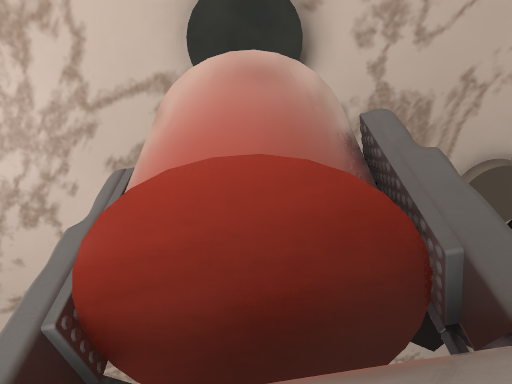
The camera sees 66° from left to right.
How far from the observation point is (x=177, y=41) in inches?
12.83

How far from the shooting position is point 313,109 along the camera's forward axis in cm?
10.5

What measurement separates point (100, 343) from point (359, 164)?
0.249ft

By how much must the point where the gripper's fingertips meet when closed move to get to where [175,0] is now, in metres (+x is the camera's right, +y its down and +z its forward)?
(-0.062, -0.140, 0.164)

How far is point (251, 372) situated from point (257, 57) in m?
0.097

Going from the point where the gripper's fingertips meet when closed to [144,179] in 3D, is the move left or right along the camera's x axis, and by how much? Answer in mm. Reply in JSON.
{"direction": "left", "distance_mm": 23}

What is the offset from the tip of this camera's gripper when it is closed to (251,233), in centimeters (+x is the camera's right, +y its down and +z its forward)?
(0.1, 2.0, -6.8)

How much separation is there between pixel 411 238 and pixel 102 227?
0.061 meters

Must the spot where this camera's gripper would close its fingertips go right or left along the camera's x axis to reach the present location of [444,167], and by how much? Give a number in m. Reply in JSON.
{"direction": "right", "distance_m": 0.047}

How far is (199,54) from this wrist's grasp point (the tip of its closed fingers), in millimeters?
192

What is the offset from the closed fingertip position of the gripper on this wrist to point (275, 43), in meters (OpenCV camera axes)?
(0.017, -0.104, 0.159)

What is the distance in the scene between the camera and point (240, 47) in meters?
0.305

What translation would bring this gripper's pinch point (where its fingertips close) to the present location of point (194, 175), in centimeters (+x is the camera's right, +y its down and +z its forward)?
(-0.9, 0.8, -7.5)

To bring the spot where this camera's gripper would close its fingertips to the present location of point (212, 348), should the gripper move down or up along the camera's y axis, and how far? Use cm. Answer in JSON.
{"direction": "down", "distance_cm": 5.0}

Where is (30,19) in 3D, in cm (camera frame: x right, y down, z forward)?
(-18.0, -13.8, 31.3)

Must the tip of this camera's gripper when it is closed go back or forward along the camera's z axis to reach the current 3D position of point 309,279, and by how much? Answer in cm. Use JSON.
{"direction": "back", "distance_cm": 6.2}

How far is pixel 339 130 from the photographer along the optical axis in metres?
0.104

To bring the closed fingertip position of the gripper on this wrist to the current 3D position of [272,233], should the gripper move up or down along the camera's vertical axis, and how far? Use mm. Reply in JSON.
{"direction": "down", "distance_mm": 20}

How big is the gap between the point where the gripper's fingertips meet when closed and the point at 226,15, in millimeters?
191

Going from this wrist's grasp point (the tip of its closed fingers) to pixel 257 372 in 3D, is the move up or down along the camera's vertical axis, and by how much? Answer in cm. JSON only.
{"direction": "down", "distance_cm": 5.8}
